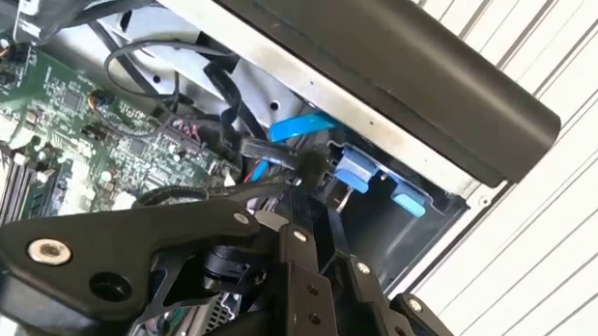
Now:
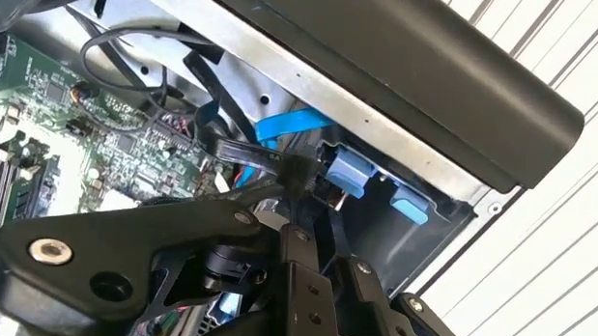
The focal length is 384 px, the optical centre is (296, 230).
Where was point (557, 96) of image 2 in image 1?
[537, 101]
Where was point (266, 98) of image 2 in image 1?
[275, 105]
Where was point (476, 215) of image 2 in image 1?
[468, 207]
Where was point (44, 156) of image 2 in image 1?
[59, 160]
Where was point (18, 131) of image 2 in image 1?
[34, 136]
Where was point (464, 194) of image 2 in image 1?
[457, 188]
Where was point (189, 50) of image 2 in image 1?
[207, 61]
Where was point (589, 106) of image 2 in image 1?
[571, 114]
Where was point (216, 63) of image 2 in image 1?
[231, 72]
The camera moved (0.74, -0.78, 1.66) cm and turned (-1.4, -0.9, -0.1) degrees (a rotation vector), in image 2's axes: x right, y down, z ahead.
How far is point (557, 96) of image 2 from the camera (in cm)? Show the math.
Same point in image 1: (537, 101)
Lens distortion: small
Corrected for the turn = (537, 101) rotated by (1.4, 0.9, 0.1) degrees = (548, 90)
Shift in x = 548 - 557 = -9 px, too small to triangulate
Estimated depth ~ 13.3 cm
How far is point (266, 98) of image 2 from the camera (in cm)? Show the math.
Same point in image 1: (275, 105)
Lens distortion: small
Corrected for the turn = (275, 105) rotated by (1.4, 0.9, 0.1) degrees = (281, 95)
Shift in x = 281 - 266 = 15 px
Pixels from centre = 281 - 296 = -15 px
Depth = (focal length * move right - pixels from centre * move ahead) / shift = (384 * 0.74 - (-15) * 1.66) / 15 = (284.16 - (-24.9)) / 15 = 309.06 / 15 = 20.6 cm
